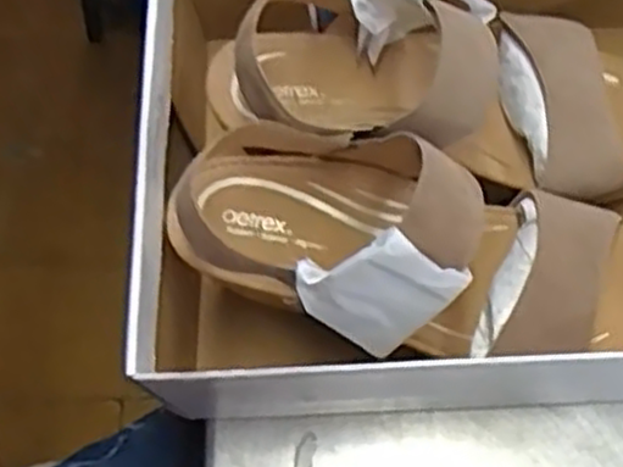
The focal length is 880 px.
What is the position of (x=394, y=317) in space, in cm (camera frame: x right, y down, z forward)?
(3.7, 3.7, 38.4)

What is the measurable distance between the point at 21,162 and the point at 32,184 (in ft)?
0.119

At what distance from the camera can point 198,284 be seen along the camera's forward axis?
474mm

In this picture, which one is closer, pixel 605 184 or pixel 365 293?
pixel 365 293

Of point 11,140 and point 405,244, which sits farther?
point 11,140

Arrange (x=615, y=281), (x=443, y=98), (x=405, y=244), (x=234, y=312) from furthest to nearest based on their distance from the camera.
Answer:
(x=234, y=312) → (x=615, y=281) → (x=443, y=98) → (x=405, y=244)

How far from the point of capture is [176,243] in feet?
1.358

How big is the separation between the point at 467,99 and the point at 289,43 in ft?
0.345

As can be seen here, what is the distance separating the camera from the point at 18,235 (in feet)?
4.457

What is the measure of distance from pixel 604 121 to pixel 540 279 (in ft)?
0.309

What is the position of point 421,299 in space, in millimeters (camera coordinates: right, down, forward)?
(47, 28, 375)

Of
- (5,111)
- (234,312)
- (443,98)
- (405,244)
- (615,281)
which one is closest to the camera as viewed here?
(405,244)

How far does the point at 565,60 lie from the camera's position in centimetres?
44.2

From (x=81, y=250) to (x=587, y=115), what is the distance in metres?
1.036

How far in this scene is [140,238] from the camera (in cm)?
39.5

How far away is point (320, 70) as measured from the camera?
450mm

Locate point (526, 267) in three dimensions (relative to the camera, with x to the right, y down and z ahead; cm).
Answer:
(10.2, 1.6, 40.9)

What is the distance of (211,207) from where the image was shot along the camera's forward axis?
0.418m

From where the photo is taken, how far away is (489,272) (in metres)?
0.439

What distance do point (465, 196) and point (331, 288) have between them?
68mm

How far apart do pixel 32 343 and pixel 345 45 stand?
994 millimetres

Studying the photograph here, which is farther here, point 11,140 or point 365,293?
point 11,140

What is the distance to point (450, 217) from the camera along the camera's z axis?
365 mm
